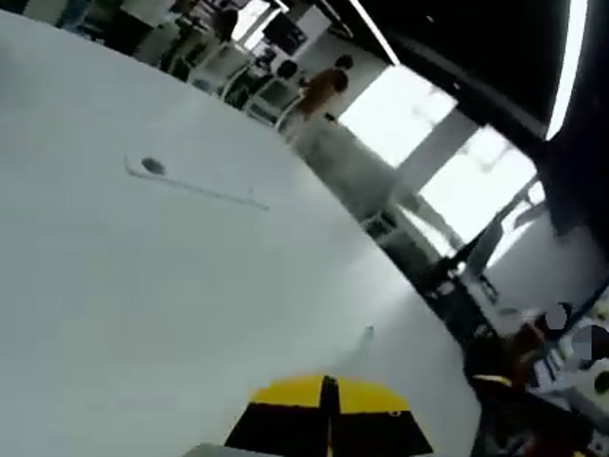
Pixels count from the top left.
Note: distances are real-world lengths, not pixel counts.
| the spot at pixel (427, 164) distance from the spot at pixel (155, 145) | 4.65 m |
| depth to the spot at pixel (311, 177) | 1.01 m |
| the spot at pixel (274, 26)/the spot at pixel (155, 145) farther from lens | the spot at pixel (274, 26) |
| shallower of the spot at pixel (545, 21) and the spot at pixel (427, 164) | the spot at pixel (545, 21) |
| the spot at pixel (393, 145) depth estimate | 4.78 m |
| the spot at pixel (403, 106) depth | 4.76 m |
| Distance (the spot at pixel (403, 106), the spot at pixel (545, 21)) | 3.29 m |
